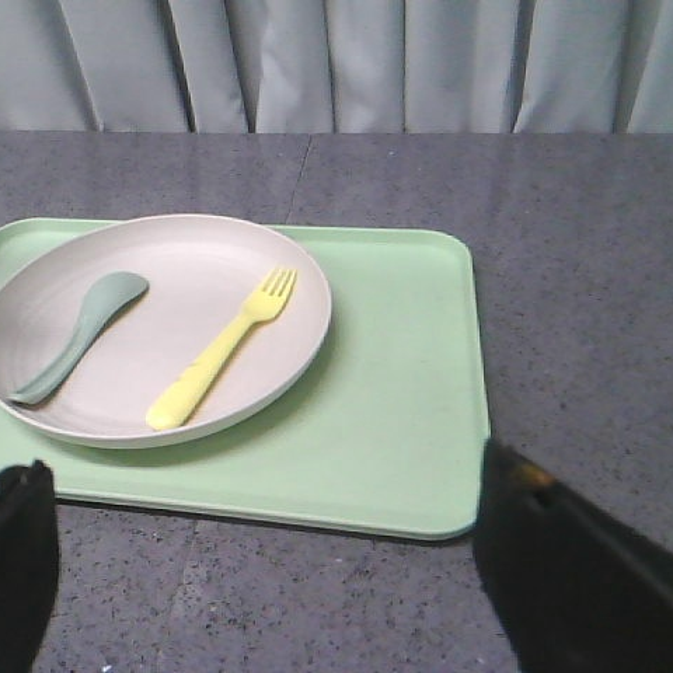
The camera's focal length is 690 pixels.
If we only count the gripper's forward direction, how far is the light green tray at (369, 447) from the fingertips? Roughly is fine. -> About 228 mm.
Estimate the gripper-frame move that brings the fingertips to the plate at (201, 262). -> In the gripper's own frame, the offset from the fingertips to the plate at (201, 262) is 41 mm to the left, 69 mm down and 398 mm forward.
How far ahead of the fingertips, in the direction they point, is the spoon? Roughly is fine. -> 360 mm forward.
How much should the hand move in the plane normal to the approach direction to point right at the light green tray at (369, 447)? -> The gripper should go 61 mm to the right and 125 mm down.
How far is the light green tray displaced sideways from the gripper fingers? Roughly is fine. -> 61 mm to the right or so.
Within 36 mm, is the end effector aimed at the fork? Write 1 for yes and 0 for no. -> 0
